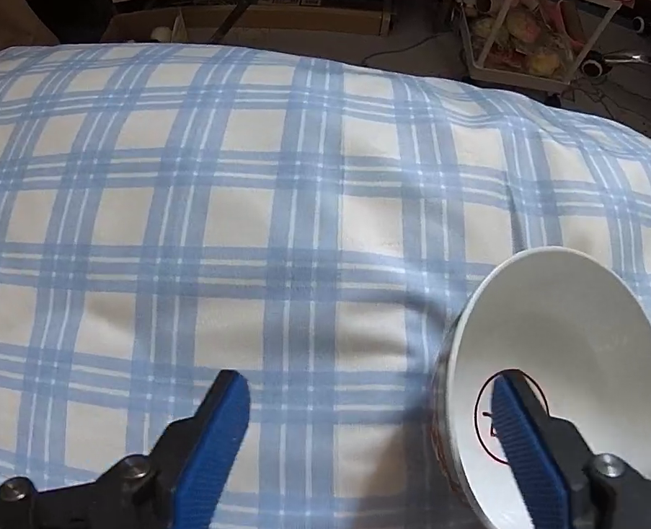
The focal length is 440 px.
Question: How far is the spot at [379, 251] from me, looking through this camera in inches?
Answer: 7.5

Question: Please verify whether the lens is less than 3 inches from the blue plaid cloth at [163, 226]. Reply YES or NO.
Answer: NO

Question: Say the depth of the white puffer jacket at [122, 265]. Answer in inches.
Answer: not visible

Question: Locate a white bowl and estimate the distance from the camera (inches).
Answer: [565, 328], 6.5 inches

